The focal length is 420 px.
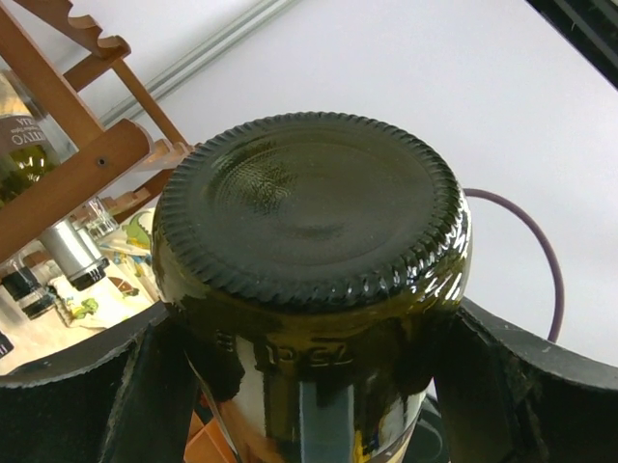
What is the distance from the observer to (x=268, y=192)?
0.098 metres

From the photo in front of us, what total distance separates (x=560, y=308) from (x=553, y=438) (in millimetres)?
857

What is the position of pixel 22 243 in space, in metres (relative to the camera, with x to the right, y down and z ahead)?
(-0.206, 0.009, 0.300)

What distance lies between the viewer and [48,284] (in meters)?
0.546

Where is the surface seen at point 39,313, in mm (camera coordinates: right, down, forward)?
(-299, 92, 463)

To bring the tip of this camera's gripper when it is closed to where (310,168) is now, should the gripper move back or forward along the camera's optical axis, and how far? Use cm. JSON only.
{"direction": "back", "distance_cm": 4.7}

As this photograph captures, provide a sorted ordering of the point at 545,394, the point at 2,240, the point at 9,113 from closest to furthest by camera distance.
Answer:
the point at 545,394
the point at 2,240
the point at 9,113

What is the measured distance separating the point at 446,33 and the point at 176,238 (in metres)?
0.868

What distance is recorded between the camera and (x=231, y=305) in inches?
3.15

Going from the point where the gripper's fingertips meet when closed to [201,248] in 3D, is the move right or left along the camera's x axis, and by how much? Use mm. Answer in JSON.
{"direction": "left", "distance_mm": 25}

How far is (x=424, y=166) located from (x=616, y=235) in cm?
89.2

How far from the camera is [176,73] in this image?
805 millimetres

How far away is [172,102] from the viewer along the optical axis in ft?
2.740

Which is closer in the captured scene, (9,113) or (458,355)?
(458,355)

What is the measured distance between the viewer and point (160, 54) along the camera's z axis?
2.571 ft

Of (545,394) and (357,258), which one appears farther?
(357,258)

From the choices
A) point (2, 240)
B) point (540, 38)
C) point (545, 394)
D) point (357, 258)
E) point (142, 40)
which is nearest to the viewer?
point (545, 394)

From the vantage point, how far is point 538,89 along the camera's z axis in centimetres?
79.6

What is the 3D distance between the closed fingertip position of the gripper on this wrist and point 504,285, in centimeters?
75.6

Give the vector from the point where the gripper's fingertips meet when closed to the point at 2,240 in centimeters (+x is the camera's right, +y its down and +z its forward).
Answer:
(-22.1, -1.3, 14.8)

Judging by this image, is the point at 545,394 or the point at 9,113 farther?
the point at 9,113

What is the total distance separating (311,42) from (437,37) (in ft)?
0.813

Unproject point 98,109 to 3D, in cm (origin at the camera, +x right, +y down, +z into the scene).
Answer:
(-40.6, -23.5, 80.3)

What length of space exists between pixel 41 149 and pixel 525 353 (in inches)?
15.22

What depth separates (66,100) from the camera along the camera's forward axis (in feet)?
0.944

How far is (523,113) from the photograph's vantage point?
79.8 centimetres

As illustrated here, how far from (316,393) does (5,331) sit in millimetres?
489
